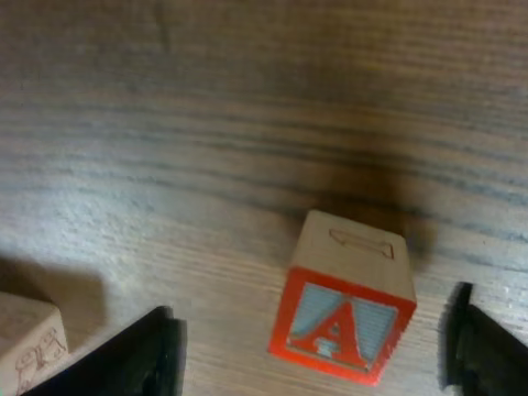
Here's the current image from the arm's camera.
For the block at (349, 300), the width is 1.2in.
